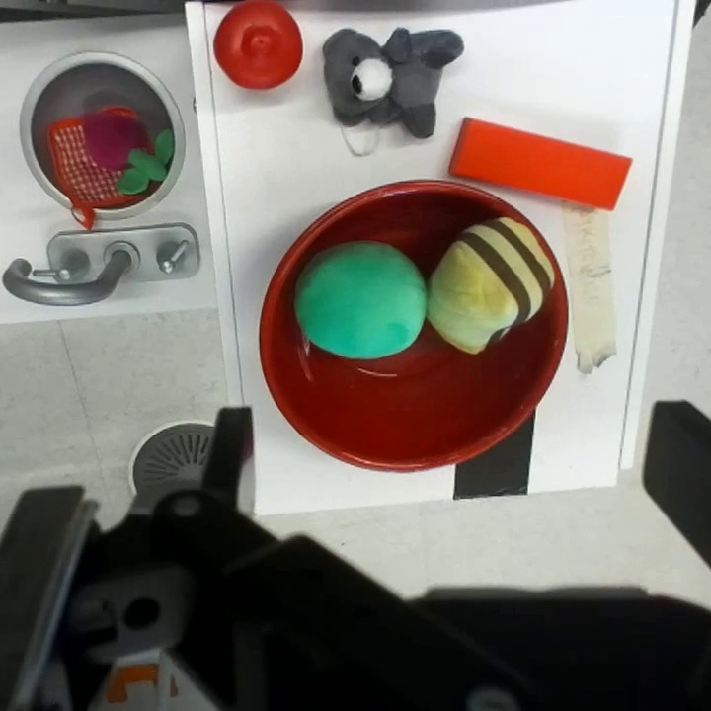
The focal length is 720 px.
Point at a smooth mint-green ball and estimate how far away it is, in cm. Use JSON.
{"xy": [360, 282], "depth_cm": 35.5}
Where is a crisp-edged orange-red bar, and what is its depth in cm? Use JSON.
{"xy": [506, 156], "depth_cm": 37.7}
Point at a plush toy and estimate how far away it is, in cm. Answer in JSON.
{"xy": [493, 277], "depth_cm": 33.0}
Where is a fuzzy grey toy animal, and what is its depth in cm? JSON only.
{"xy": [383, 80], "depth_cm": 33.4}
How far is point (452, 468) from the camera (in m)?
0.465
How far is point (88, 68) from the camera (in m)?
0.712
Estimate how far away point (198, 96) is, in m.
0.366
